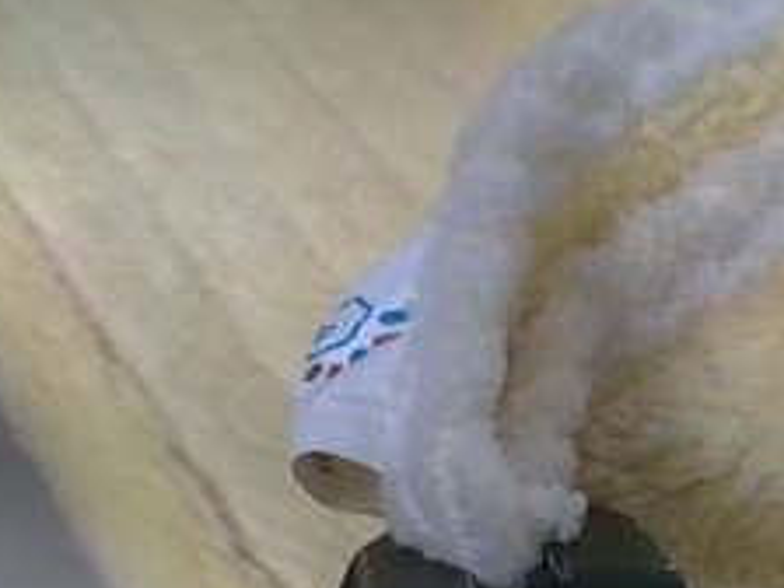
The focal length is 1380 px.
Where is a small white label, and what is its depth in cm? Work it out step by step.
Position in the image: (362, 341)
Endpoints: (330, 504), (366, 280)
Size in the image = √((366 − 330)² + (504 − 280)²) = 227 px
Real size ≈ 1.6 cm
Distance = focal length × real size ÷ size in the image = 1380 × 1.6 ÷ 227 = 9.7 cm
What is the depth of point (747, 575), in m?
0.096
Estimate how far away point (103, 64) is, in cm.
15.6
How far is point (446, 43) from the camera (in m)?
0.146
